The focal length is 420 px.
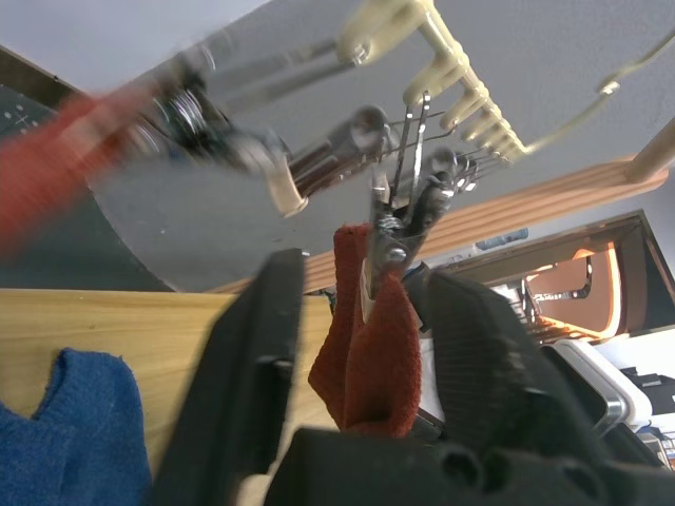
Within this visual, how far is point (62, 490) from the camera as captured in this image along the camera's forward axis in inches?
9.09

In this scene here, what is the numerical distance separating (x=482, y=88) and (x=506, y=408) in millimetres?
179

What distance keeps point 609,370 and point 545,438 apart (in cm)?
14.1

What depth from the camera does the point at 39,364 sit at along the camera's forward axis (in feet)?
0.804

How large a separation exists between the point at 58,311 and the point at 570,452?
0.289 meters

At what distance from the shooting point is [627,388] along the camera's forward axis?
0.166 metres

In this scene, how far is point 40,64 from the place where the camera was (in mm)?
885

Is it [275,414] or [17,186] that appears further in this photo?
[17,186]

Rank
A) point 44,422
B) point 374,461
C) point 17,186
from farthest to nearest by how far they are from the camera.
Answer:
point 44,422, point 17,186, point 374,461

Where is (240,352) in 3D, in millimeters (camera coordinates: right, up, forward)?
(-16, -16, 68)

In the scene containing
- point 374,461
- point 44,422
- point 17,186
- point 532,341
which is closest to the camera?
point 374,461

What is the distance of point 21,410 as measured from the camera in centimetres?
23.1

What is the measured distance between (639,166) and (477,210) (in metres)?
0.186

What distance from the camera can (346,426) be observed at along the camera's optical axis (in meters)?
0.134

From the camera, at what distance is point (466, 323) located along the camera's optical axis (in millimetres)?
82

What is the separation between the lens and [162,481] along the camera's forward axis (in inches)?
2.12

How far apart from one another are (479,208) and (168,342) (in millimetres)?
418

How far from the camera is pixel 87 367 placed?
0.263 metres

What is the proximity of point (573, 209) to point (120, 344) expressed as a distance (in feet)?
1.687

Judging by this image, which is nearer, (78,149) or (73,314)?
(78,149)

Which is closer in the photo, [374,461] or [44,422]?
[374,461]

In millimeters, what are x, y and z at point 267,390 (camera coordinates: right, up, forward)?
(-11, -22, 66)

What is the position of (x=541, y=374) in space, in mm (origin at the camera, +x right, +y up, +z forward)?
(34, -20, 68)
